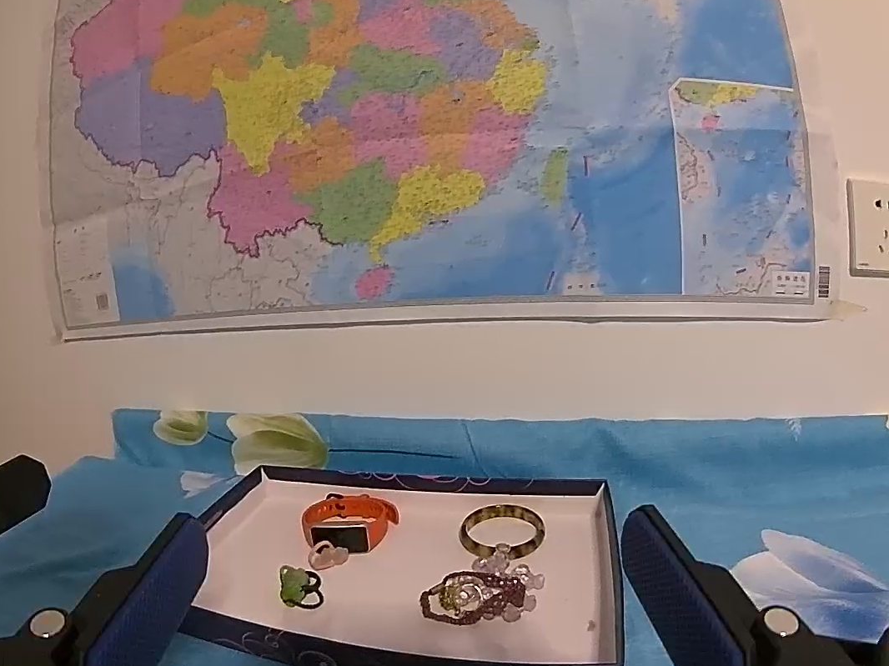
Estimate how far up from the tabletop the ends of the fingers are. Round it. around 15 cm
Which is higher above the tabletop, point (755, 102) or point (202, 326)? point (755, 102)
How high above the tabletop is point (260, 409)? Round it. around 4 cm
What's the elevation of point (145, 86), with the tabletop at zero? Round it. around 43 cm
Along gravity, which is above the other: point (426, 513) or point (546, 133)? point (546, 133)
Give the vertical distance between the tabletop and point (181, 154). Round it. around 33 cm
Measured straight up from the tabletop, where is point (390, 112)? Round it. around 32 cm
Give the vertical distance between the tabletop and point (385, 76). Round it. around 36 cm
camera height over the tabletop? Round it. around 22 cm
